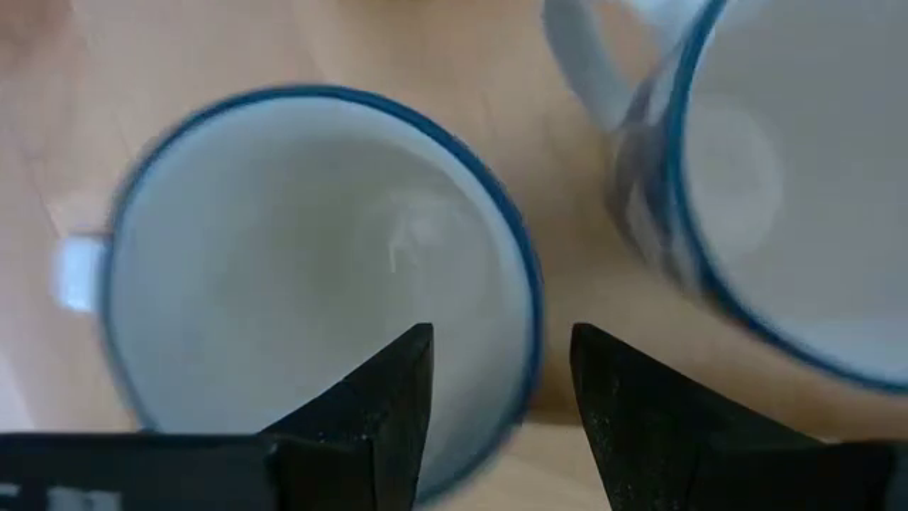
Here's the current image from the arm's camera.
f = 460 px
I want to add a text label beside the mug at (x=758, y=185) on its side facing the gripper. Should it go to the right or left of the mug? left
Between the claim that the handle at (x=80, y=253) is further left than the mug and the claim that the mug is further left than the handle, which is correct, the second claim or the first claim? the first claim
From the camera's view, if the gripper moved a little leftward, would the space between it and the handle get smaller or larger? smaller
